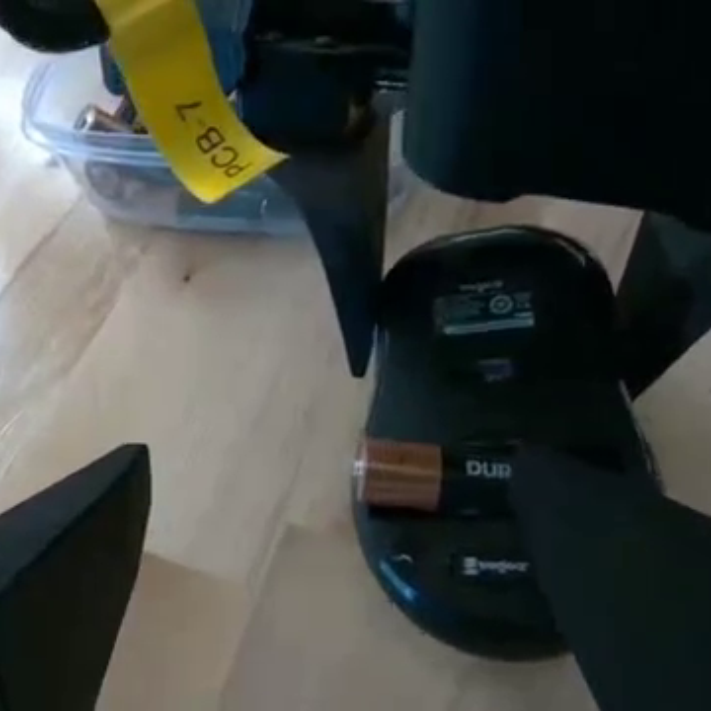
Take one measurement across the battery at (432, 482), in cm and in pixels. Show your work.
Real span ≈ 1.4 cm
Edges: (432, 511), (434, 444)
Span in the image = √((434 − 432)² + (511 − 444)²) = 67 px
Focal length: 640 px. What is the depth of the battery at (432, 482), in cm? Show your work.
Distance from the camera = focal length × real span / span in the image = 640 × 1.4 / 67 = 13.4 cm
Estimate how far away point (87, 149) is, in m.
0.212
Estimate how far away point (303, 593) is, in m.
0.161
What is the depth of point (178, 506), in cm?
18.0
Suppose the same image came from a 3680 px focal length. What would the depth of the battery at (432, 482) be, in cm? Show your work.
Distance from the camera = focal length × real span / span in the image = 3680 × 1.4 / 67 = 76.9 cm
